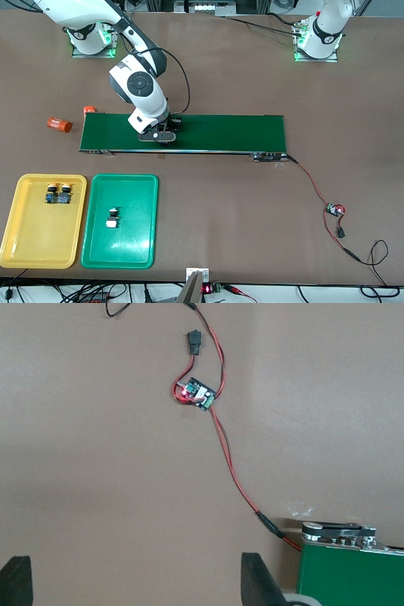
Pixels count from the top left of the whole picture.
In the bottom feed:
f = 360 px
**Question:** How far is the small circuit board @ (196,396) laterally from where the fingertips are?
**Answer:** Right: 6.7 cm

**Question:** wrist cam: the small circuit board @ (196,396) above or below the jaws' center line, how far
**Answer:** Up: 7.8 cm

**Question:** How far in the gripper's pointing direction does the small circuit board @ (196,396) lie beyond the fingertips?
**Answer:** 41.4 cm

